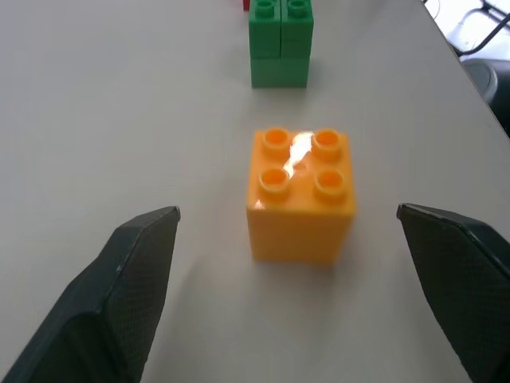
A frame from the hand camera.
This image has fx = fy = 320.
**The yellow-orange cube at pixel 300,195 is how far from the camera?**
The distance between the camera and the yellow-orange cube at pixel 300,195 comes out to 92 mm.

**Hey, how wide's the yellow-orange cube at pixel 300,195?**
The width of the yellow-orange cube at pixel 300,195 is 31 mm.

**How long is the yellow-orange cube at pixel 300,195 from one end to the other?**
The length of the yellow-orange cube at pixel 300,195 is about 45 mm.

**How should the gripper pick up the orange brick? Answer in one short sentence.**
Center the fingers on its two opposite flat sides and close them gently.

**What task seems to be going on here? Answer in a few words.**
Picking up toy building bricks

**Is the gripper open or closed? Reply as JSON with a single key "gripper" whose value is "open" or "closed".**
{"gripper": "open"}

